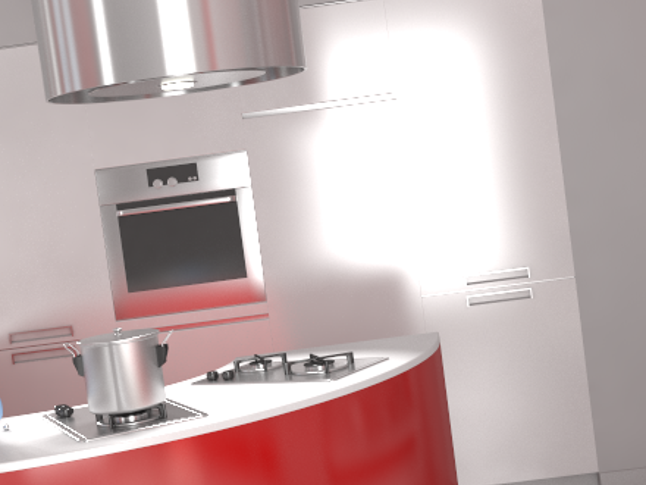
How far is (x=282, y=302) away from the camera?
5.08 meters

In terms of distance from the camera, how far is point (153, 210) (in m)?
5.03

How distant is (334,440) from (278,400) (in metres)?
0.17

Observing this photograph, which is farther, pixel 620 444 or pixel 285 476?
pixel 620 444

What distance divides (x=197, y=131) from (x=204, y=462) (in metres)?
2.39

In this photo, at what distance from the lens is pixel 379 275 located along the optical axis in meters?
5.07

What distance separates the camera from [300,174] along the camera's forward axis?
5.05 metres

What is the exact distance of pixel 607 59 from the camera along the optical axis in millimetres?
4999

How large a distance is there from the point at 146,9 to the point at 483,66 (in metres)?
2.36

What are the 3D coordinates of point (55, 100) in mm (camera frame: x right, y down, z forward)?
(-670, -354, 3253)

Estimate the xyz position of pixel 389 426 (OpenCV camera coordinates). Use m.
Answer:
(0.17, 0.46, 3.25)

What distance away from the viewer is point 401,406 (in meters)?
3.31

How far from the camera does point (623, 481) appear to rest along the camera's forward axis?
507cm

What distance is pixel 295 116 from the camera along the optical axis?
504cm

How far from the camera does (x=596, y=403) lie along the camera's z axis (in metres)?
5.07

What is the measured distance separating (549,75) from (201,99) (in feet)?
4.41

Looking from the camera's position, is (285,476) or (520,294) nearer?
(285,476)

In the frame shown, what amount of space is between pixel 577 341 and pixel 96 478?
273cm

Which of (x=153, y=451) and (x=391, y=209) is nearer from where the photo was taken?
(x=153, y=451)

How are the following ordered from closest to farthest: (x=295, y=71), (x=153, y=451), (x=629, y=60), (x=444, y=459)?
(x=153, y=451) < (x=295, y=71) < (x=444, y=459) < (x=629, y=60)

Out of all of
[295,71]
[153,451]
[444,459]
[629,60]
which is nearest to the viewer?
[153,451]

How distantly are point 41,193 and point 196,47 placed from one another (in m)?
2.34

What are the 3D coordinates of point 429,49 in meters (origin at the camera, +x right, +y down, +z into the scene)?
(0.41, -0.74, 5.01)
